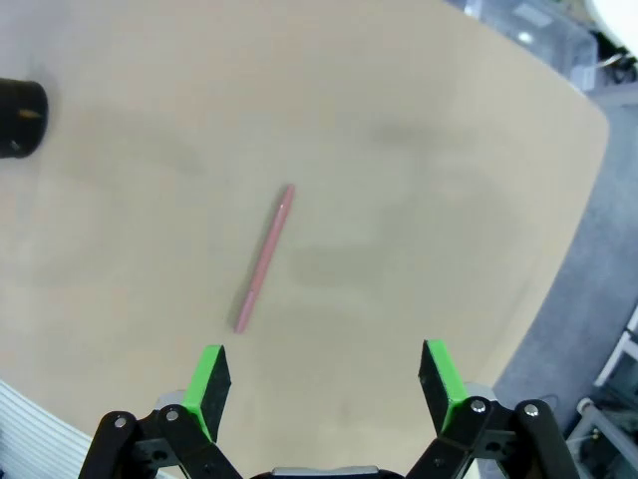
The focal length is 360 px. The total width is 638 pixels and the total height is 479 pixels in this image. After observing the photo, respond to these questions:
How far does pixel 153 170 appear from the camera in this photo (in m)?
0.286

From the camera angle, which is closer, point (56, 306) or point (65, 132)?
point (65, 132)

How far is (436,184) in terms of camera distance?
29.3 centimetres

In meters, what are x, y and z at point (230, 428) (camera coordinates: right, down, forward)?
(-0.097, 0.191, 0.356)

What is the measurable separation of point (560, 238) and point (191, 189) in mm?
352

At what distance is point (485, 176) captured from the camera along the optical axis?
11.46 inches

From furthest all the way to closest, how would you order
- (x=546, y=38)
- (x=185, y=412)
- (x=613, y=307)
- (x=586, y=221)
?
(x=613, y=307) > (x=586, y=221) > (x=546, y=38) > (x=185, y=412)

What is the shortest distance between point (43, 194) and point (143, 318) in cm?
16.7

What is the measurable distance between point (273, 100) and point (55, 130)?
22.0 cm

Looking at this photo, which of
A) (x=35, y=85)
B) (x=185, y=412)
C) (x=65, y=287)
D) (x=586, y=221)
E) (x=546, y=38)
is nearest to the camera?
(x=185, y=412)

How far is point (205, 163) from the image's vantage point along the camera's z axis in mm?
286

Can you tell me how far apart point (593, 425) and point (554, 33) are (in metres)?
1.858

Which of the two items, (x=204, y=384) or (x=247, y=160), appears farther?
(x=247, y=160)

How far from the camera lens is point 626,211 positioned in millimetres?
1245

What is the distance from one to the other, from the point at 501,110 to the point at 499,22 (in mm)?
1130

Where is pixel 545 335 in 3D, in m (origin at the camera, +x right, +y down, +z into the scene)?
(1.021, 0.373, 1.388)

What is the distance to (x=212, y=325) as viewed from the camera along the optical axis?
323 millimetres

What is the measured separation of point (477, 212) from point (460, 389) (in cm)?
22.5

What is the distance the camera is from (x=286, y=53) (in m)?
0.264

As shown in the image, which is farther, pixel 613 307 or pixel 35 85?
pixel 613 307

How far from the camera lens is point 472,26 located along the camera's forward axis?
255 mm

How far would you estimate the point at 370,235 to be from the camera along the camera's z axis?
0.997 feet

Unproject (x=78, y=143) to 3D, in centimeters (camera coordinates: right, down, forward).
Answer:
(-22.7, -10.3, 27.6)
